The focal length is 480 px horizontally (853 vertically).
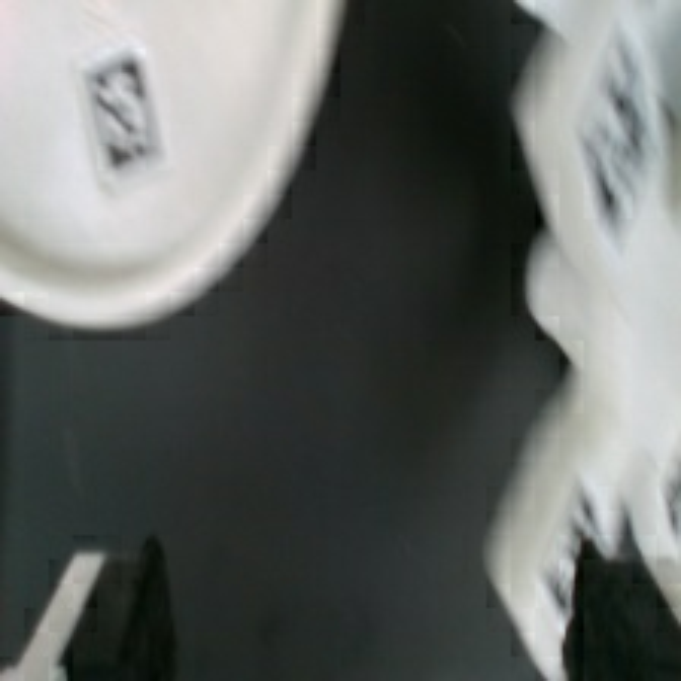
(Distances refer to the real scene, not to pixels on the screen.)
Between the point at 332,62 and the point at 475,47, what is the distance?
0.051 meters

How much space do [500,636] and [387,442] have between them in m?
0.073

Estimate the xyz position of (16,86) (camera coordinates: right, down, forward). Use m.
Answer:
(-0.120, -0.051, 0.175)

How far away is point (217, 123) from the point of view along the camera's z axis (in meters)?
0.175

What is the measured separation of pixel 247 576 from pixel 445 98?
0.460ft

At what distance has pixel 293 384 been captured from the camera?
19.7cm

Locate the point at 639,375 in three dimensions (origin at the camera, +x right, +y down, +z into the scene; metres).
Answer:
(0.090, 0.007, 0.147)

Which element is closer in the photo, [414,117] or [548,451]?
[548,451]

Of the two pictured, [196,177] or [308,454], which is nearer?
[196,177]

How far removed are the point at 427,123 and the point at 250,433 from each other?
0.100 m

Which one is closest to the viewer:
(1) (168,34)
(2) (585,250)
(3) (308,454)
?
(2) (585,250)

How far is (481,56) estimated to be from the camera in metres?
0.171

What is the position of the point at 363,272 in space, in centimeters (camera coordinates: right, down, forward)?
(0.7, -1.4, 18.7)

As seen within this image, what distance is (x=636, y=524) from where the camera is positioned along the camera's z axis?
0.179 meters

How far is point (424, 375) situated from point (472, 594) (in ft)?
0.202

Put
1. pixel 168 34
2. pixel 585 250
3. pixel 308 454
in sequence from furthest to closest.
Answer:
pixel 308 454
pixel 168 34
pixel 585 250

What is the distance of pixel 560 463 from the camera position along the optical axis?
140 mm

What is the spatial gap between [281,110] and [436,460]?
0.101 metres

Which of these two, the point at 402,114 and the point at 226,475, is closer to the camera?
the point at 402,114

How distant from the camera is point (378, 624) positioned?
215mm

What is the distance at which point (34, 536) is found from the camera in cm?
21.4

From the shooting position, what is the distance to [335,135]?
0.587 ft

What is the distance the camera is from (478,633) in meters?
0.214
